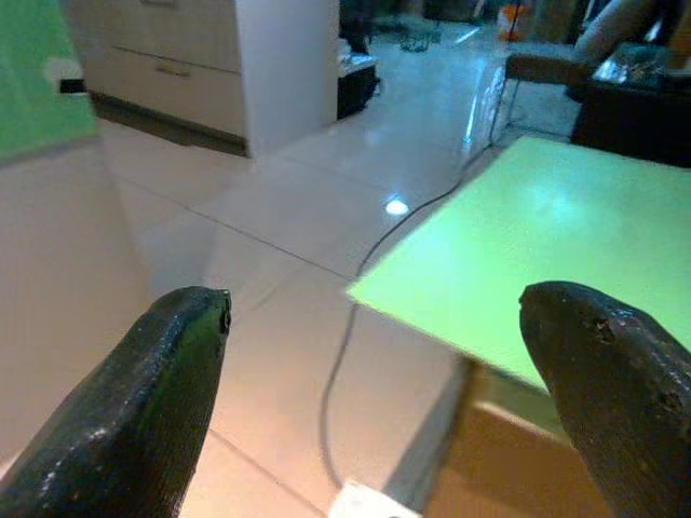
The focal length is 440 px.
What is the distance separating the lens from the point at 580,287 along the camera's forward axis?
0.293 feet

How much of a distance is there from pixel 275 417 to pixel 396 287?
0.615m

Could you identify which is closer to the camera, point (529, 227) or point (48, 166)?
point (529, 227)

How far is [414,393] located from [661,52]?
1.011 meters

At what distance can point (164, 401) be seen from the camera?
64 mm

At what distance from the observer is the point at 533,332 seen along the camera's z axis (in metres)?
0.098

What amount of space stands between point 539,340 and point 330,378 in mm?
864

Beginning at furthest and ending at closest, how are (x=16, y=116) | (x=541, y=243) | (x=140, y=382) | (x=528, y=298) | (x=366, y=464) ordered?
(x=366, y=464) → (x=16, y=116) → (x=541, y=243) → (x=528, y=298) → (x=140, y=382)

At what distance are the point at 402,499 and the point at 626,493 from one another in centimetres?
77.9

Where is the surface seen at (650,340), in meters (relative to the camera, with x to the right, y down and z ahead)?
(0.048, 0.013, 0.069)

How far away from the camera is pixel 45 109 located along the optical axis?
1.789 feet

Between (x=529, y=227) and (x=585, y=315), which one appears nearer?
(x=585, y=315)

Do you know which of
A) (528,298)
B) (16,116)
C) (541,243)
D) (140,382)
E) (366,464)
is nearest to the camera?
(140,382)

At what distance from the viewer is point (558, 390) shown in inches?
3.40

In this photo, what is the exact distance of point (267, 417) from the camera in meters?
0.852

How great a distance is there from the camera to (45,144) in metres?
0.560

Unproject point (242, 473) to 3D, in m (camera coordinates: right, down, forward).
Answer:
(-0.183, 0.386, 0.773)

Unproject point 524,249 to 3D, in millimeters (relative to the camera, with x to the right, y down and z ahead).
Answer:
(161, -5, 396)

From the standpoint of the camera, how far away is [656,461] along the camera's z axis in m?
0.063

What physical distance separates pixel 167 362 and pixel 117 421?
1.2 cm

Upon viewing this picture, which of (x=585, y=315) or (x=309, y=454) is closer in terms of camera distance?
(x=585, y=315)

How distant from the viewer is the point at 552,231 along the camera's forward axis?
426 millimetres
